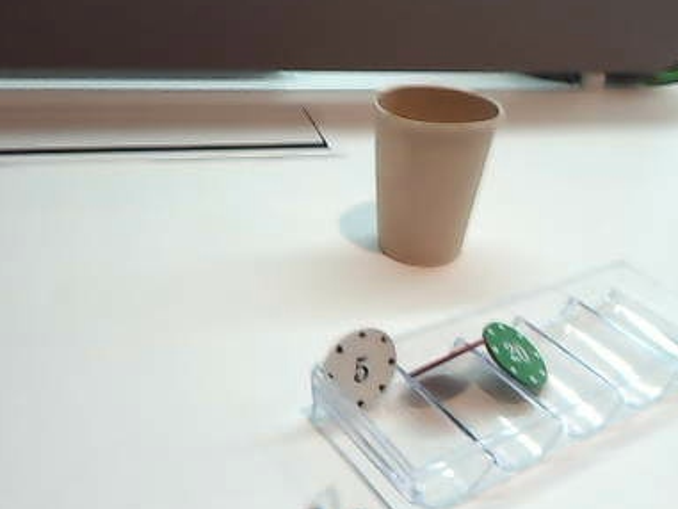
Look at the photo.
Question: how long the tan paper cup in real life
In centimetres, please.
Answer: 10.9

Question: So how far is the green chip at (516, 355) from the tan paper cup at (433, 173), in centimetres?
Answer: 11.6

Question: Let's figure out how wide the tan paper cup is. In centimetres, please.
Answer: 6.0

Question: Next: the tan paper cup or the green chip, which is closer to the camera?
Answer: green chip

